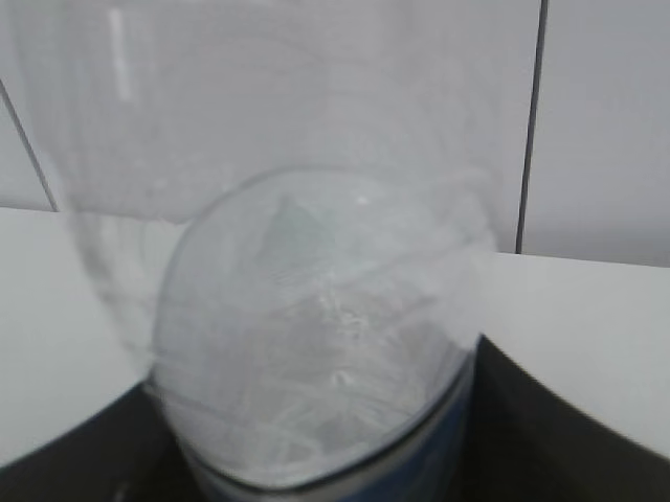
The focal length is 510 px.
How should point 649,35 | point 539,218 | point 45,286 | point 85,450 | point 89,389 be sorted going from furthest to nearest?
point 45,286 > point 539,218 > point 89,389 > point 649,35 > point 85,450

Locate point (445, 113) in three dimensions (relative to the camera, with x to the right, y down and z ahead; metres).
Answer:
(0.067, -0.073, 0.319)

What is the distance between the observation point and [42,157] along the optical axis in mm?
453

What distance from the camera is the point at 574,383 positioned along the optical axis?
0.856 ft

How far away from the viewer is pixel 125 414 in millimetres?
80

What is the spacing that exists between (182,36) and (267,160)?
9.7 cm

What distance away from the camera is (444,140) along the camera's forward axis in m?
0.33

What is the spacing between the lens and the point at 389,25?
298mm

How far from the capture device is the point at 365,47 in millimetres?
308

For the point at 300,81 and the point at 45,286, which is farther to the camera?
the point at 45,286

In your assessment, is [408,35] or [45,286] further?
[45,286]

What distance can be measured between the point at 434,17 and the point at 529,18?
5.0cm

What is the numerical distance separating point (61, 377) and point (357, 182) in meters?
0.22

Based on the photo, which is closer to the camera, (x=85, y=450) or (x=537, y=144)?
(x=85, y=450)

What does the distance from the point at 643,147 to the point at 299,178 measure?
21.4cm

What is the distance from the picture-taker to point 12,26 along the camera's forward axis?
0.39 metres

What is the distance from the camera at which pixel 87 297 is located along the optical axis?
37.4 centimetres

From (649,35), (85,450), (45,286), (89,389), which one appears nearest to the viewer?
(85,450)

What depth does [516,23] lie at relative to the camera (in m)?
0.28

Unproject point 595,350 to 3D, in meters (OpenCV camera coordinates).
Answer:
(0.137, 0.063, 0.276)

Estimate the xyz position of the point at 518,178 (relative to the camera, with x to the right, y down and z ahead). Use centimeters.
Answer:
(11.7, -3.5, 33.4)

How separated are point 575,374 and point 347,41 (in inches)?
8.85

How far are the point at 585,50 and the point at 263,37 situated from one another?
0.613 ft
